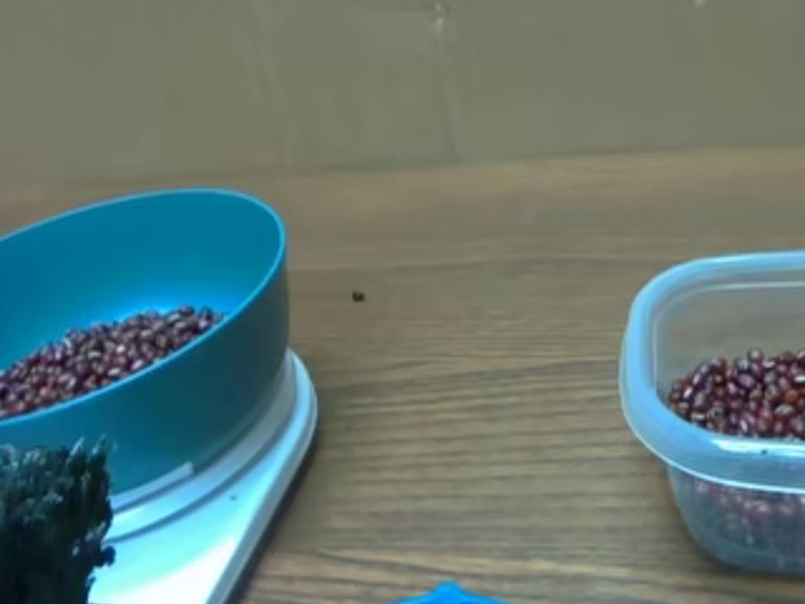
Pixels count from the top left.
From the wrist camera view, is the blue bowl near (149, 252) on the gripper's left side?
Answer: Yes
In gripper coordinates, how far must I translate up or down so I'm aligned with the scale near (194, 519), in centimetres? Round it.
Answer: 17 centimetres down
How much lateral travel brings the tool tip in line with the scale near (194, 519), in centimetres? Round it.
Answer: 12 centimetres to the left
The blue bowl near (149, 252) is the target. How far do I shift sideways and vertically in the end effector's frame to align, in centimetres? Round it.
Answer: 18 centimetres to the left, 12 centimetres down
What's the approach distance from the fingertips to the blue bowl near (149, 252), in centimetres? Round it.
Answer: 28 centimetres
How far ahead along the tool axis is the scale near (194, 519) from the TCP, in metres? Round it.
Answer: 0.16 metres
